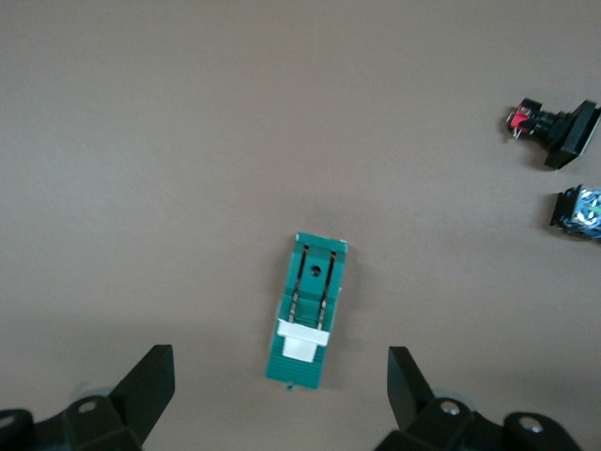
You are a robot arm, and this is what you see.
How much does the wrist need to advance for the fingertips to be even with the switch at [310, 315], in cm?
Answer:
11.1
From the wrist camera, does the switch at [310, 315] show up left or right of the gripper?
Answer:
right
